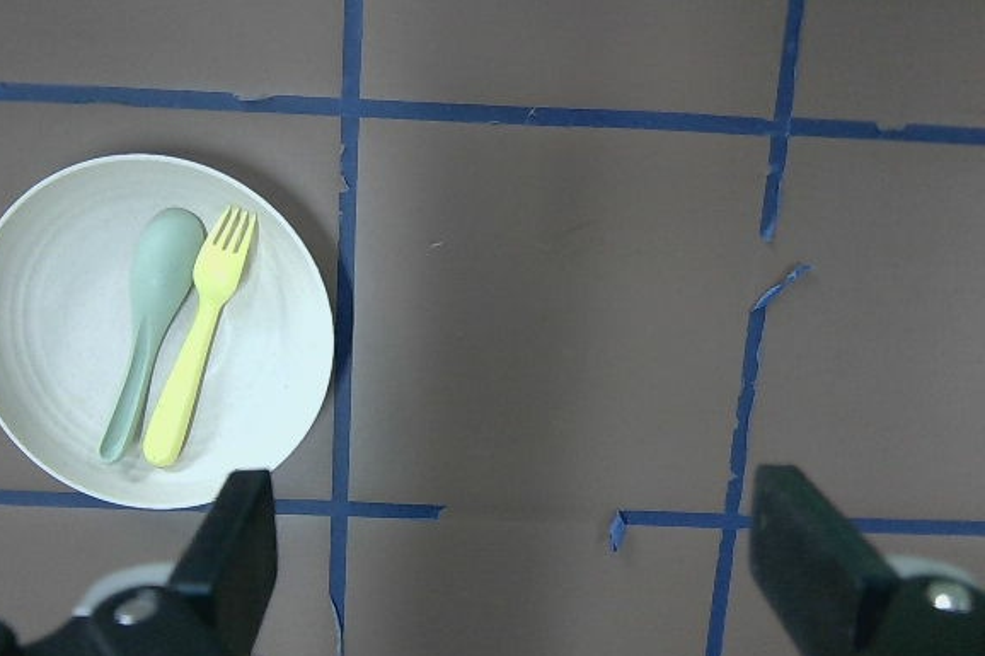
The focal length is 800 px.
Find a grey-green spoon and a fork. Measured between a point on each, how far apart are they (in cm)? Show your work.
Grey-green spoon: pixel (161, 280), depth: about 44.1 cm
Fork: pixel (218, 268), depth: about 43.9 cm
Difference in the image plane: about 3.3 cm
Depth difference = 44.1 - 43.9 = 0.2 cm
Total distance = sqrt(difference in the image plane^2 + depth difference^2) = sqrt(3.3^2 + 0.2^2) = 3.3 cm
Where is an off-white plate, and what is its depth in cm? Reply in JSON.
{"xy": [48, 302], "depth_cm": 45.5}
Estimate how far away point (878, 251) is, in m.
0.460
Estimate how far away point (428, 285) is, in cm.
45.9
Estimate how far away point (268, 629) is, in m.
0.500
